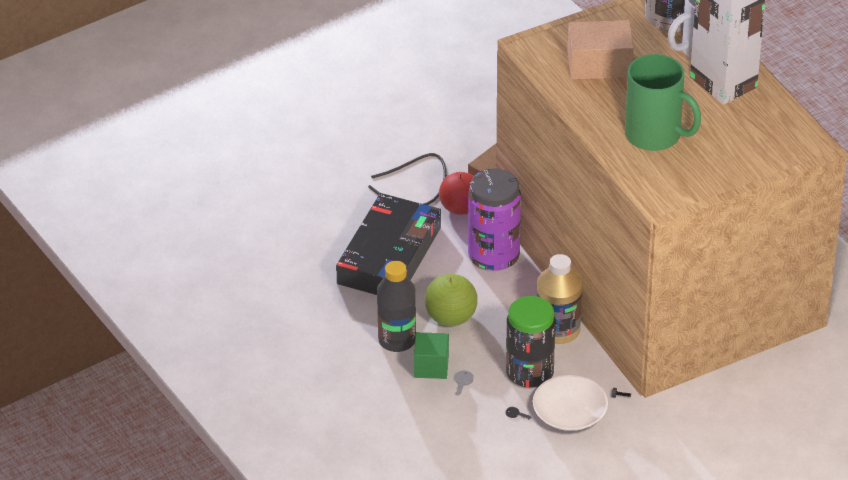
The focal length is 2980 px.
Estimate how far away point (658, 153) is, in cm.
412.7
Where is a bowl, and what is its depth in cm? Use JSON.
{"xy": [570, 402], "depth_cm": 424.1}
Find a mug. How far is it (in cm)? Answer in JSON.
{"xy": [657, 103], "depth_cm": 407.1}
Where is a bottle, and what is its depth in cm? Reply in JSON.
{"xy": [396, 309], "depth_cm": 426.3}
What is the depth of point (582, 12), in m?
4.352
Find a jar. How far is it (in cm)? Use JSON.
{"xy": [494, 219], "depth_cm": 436.5}
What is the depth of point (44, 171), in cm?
461.4
